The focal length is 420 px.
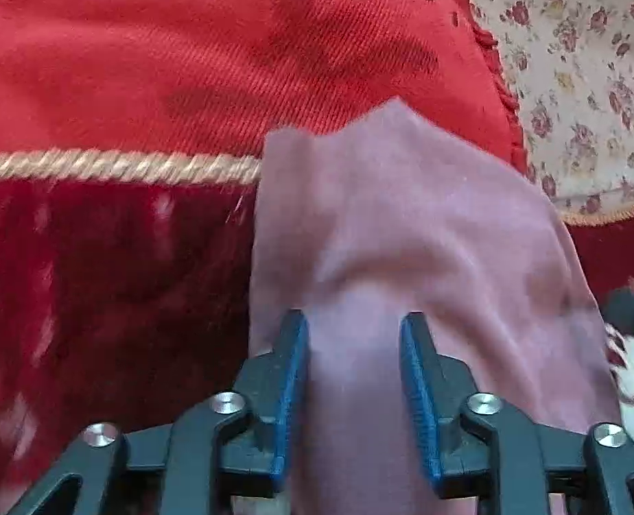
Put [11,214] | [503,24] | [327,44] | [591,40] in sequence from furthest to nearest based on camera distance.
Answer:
1. [591,40]
2. [503,24]
3. [327,44]
4. [11,214]

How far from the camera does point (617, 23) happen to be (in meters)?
0.327

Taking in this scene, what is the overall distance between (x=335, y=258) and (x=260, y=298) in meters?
0.028

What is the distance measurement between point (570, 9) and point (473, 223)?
339 mm

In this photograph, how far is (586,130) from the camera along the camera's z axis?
0.345m

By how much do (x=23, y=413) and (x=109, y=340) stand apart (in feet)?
0.143

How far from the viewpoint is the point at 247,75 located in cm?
15.4

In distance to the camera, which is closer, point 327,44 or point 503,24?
point 327,44

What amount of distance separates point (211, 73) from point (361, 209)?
0.078 metres

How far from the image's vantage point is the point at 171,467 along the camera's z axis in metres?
0.066

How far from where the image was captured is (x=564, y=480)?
2.62 inches

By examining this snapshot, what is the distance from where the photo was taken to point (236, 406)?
83 millimetres

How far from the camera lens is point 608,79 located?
35.7cm

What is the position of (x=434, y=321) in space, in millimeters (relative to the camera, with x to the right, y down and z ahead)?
(40, 23, 141)

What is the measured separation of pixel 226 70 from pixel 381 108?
0.210 feet

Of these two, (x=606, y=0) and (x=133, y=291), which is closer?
(x=133, y=291)

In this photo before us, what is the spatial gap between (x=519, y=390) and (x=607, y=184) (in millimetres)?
341

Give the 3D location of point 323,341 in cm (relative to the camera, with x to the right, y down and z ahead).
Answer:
(0.2, 2.6, 13.0)

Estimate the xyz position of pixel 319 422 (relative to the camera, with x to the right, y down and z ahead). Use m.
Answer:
(0.000, 0.049, 0.119)

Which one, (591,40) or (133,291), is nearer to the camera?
(133,291)

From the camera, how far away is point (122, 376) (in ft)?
0.398

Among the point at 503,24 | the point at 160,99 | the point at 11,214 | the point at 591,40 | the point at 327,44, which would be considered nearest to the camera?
the point at 11,214

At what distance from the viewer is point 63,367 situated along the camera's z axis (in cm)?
11.7
